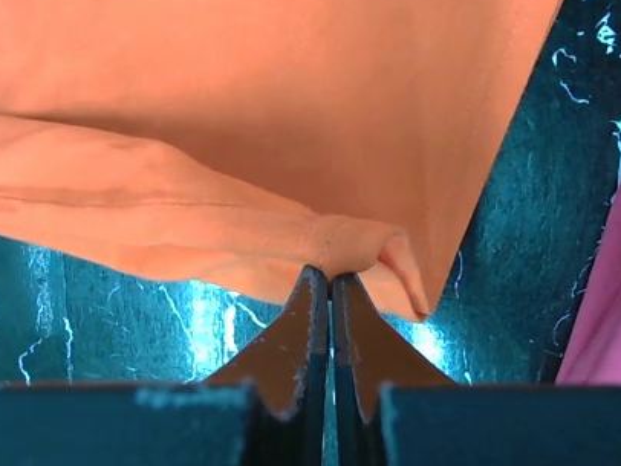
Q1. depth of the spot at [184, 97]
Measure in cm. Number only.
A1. 24.1

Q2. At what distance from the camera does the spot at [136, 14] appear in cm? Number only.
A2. 23.7

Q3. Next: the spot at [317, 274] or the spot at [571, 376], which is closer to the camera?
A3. spot at [317, 274]

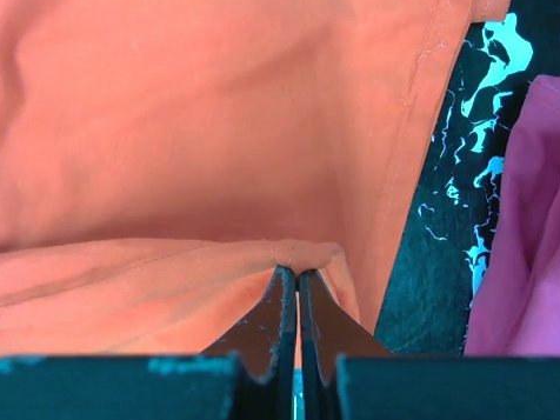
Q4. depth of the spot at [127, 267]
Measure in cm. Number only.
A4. 20.9

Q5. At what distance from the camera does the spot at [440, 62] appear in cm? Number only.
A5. 22.2

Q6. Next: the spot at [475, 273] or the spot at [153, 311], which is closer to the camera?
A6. spot at [153, 311]

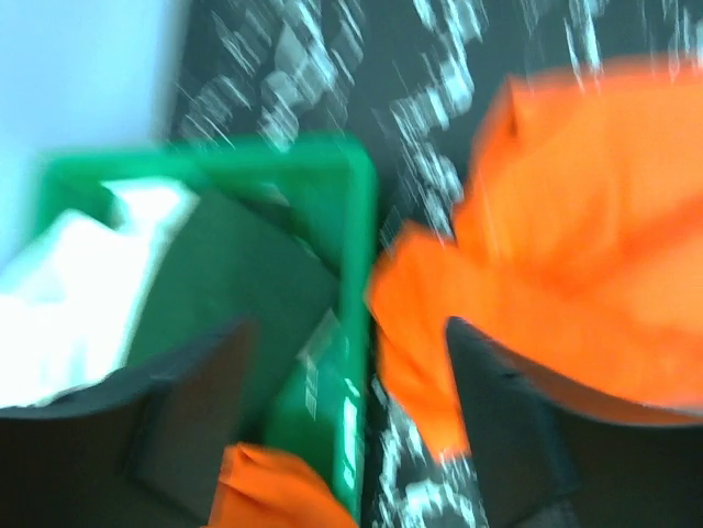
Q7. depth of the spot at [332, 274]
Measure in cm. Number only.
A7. 27.4

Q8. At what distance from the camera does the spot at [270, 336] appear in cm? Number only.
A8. 28.6

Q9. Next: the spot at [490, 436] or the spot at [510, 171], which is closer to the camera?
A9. spot at [490, 436]

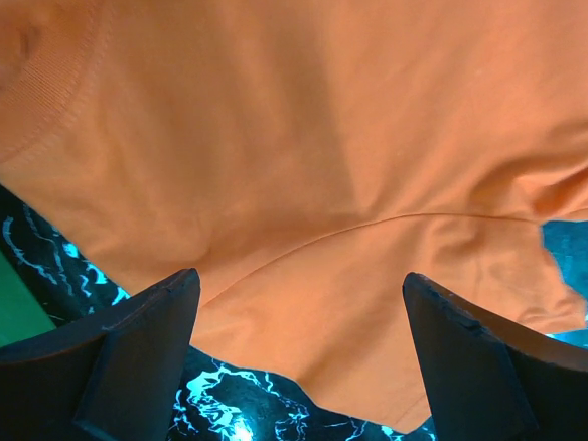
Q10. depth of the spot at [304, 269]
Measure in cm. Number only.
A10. 20.3

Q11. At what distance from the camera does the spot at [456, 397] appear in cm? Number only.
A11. 9.4

